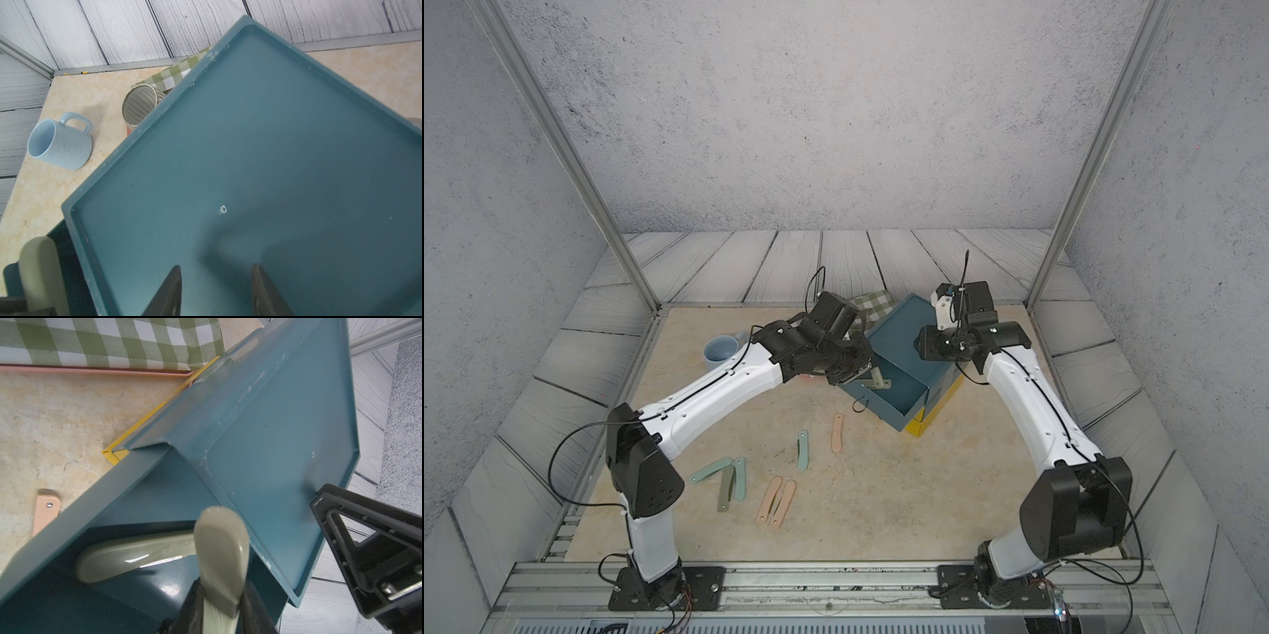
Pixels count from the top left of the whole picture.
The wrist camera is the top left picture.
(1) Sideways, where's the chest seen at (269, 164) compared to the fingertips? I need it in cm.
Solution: right 3.1 centimeters
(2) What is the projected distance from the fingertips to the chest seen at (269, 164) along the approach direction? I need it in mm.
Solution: about 38 millimeters
